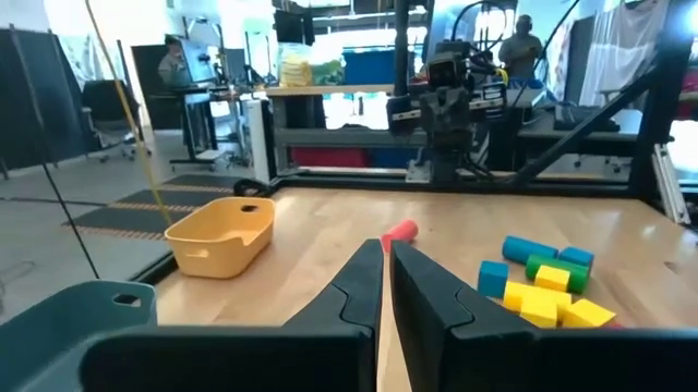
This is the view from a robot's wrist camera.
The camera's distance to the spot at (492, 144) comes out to 3.4 feet.
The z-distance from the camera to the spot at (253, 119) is 8.7 feet.
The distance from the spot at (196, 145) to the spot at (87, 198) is 4.9 feet.
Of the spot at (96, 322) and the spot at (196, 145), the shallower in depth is the spot at (96, 322).
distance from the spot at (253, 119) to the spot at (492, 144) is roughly 6.6 feet
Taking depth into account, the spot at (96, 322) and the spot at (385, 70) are 7.1 feet apart.
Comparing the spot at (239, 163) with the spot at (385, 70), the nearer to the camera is the spot at (385, 70).
